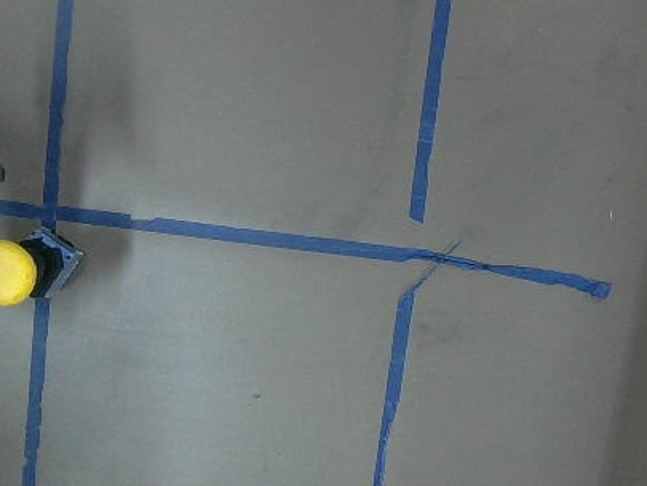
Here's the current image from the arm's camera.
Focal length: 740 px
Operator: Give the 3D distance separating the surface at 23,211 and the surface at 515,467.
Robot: About 375 millimeters
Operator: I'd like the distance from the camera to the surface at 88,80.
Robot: About 502 millimeters
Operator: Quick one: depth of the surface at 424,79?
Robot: About 485 millimeters
